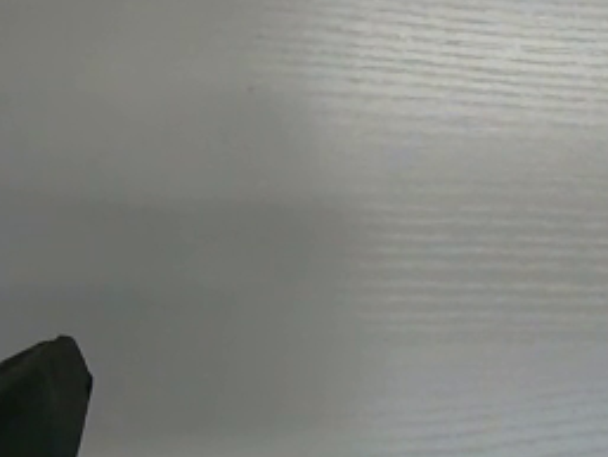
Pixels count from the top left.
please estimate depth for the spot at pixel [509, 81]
~254 mm
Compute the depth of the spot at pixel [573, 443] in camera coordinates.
~278 mm
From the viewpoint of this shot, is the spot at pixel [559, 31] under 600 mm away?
yes
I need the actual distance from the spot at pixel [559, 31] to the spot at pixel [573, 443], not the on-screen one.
~124 mm
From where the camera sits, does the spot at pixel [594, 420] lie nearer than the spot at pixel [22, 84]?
no
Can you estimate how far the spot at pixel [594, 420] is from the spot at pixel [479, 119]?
~101 mm
